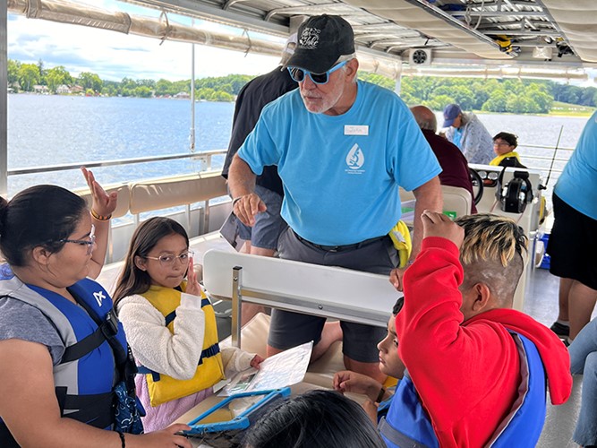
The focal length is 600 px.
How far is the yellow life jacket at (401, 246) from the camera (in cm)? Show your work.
Endpoints: (396, 224), (408, 262)
Physical span ≈ 16.3 cm
Span in the image = √((408 − 396)² + (262 − 224)²) = 40 px
Depth = focal length × physical span / span in the image = 600 × 16.3 / 40 = 244.5 cm
